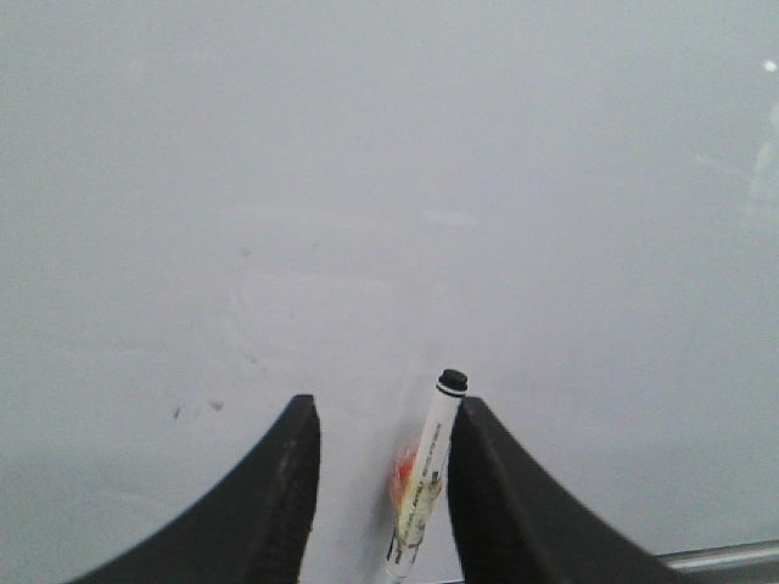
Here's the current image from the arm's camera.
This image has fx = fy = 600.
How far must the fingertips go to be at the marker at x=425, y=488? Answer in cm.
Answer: approximately 21.3 cm
